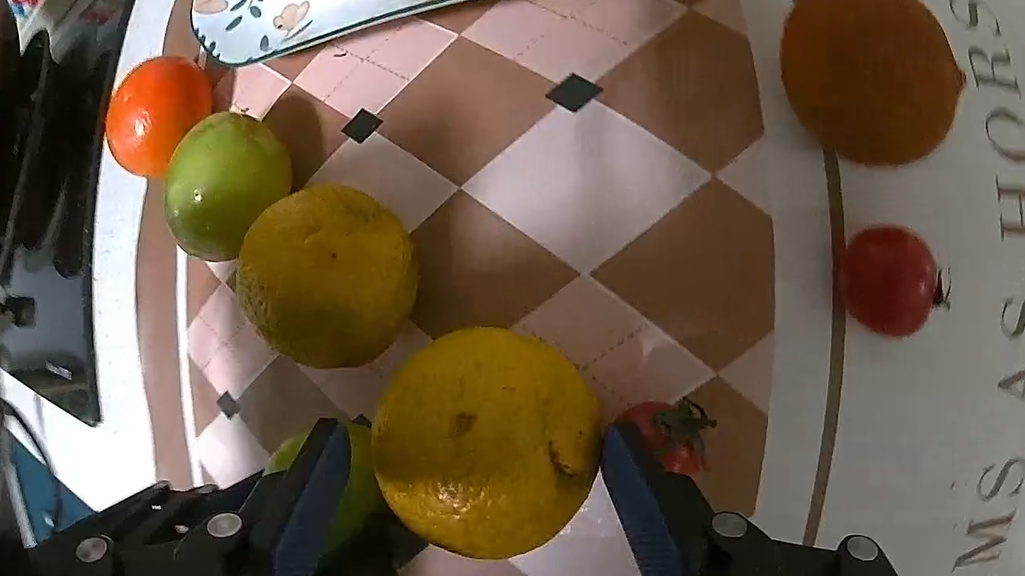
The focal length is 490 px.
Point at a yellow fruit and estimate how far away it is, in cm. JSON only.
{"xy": [325, 273], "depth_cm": 13.2}
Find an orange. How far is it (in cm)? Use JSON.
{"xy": [163, 99], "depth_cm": 18.2}
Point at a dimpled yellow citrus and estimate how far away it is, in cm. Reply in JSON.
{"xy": [488, 427], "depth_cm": 10.4}
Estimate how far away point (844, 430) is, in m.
0.118
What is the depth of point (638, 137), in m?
0.142
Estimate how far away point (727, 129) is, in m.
0.131
